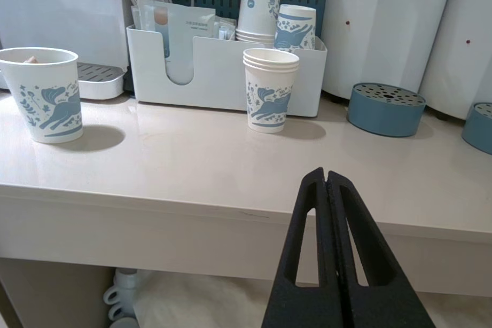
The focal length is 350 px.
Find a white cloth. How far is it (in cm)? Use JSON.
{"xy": [199, 311], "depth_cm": 62.0}
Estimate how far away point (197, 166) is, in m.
0.394
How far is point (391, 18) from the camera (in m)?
0.552
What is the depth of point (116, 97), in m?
0.535
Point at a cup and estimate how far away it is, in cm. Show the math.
Location: (42, 83)
Edge pixels: (33, 47), (40, 142)
Apparent span = √((40 - 33)² + (142 - 47)²) = 95 px
True span ≈ 10.5 cm
Depth = focal length · true span / apparent span = 350 · 10.5 / 95 = 38.7 cm
